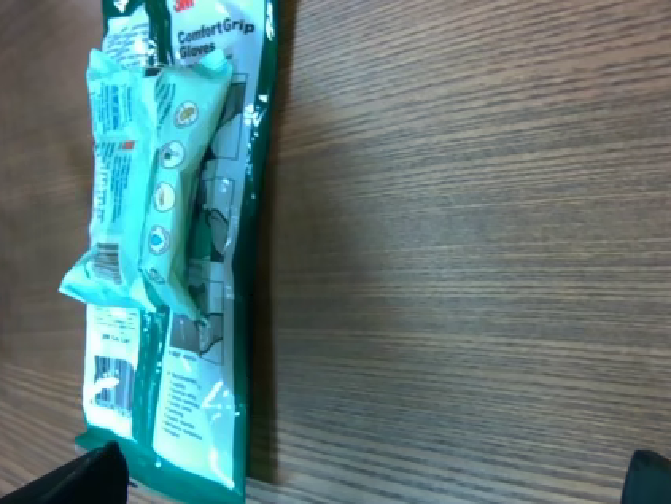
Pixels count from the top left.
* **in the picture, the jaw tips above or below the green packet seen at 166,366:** below
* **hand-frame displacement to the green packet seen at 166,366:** left 11 cm, then down 8 cm, then forward 16 cm
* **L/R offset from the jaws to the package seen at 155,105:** left 10 cm
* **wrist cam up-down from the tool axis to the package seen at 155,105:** up 5 cm
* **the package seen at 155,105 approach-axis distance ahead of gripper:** 17 cm
